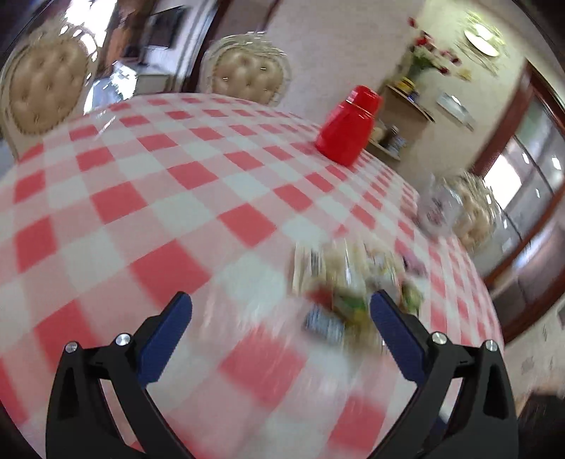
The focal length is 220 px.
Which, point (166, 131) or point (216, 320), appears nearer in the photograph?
point (216, 320)

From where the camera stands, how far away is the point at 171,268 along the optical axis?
6.87 inches

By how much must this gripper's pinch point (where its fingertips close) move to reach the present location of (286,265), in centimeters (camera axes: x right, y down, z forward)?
(0.5, 0.1, 10.6)

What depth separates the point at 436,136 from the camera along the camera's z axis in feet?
3.53

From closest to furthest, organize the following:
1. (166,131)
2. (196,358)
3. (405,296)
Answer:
(196,358) < (405,296) < (166,131)

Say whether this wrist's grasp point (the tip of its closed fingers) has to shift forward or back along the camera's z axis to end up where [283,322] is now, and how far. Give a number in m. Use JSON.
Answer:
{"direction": "forward", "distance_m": 0.055}

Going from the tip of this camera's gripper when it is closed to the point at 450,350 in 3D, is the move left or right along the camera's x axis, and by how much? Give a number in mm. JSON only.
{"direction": "right", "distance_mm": 63}

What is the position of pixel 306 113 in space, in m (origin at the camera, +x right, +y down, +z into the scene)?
(0.158, -0.770, 1.255)

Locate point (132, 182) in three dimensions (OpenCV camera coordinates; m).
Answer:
(-0.185, -0.063, 0.219)

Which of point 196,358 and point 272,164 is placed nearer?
point 196,358

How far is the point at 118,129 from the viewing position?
27.9 centimetres

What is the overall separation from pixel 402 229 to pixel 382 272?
0.27 m

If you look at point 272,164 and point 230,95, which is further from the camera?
point 230,95

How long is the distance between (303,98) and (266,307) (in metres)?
1.40

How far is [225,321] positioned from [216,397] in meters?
0.07

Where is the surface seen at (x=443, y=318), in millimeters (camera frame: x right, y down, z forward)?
(297, 158, 295)

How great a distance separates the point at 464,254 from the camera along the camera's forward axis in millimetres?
635

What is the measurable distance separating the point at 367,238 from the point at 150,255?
0.33m

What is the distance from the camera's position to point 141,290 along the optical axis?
0.482 feet

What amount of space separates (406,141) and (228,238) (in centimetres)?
144.4

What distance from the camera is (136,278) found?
15.1 centimetres

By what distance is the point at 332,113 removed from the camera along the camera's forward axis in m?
0.53

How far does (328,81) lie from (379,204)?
1.04 meters

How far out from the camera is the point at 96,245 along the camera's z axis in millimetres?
148

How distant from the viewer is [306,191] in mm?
376

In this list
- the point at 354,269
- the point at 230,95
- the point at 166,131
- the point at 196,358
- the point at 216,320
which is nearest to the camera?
the point at 196,358

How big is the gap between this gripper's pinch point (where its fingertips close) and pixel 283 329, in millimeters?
72
